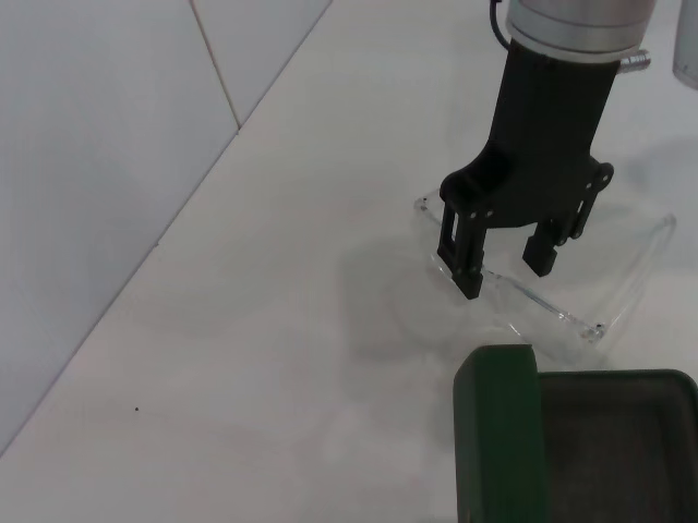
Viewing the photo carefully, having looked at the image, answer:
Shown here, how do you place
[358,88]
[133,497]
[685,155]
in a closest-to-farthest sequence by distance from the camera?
1. [133,497]
2. [685,155]
3. [358,88]

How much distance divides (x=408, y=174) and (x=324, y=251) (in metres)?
0.10

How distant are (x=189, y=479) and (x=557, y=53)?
304mm

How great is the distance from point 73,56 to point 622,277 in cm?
36.6

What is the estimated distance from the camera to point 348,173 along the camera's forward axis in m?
0.54

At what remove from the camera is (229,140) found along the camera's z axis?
1.930 ft

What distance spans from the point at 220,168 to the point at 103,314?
0.16 metres

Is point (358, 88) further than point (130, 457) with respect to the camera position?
Yes

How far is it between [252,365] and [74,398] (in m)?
0.12

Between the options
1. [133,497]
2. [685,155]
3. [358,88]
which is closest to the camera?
[133,497]

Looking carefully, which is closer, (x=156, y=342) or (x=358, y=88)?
(x=156, y=342)

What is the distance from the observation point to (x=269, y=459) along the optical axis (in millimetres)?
393

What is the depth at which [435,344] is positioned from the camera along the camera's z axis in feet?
1.39

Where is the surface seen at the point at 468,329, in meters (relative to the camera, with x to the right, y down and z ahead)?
(0.081, 0.041, 0.425)

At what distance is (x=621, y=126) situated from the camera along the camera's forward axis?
508 millimetres

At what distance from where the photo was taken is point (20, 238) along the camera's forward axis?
40.0 cm

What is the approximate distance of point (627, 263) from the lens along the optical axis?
434 mm

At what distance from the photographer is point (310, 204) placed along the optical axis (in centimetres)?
52.7

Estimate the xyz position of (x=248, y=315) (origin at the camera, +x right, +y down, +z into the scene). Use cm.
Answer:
(-6.6, 3.5, 46.6)

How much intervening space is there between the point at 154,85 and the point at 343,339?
0.23 metres

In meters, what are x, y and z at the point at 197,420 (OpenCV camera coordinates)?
(-0.091, 0.098, 0.420)

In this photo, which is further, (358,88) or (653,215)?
(358,88)

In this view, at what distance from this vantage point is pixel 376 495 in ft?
1.21
